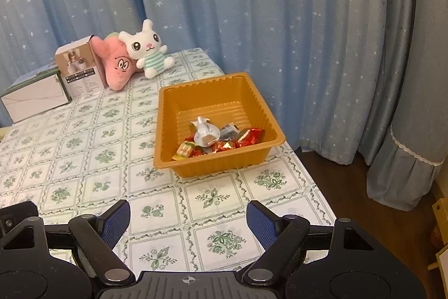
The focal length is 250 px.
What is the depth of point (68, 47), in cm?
72.9
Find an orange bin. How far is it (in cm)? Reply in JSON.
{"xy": [226, 99], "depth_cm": 60.0}
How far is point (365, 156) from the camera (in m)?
1.230
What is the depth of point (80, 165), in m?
0.535
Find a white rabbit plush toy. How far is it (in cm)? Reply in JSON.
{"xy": [144, 45], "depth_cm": 74.2}
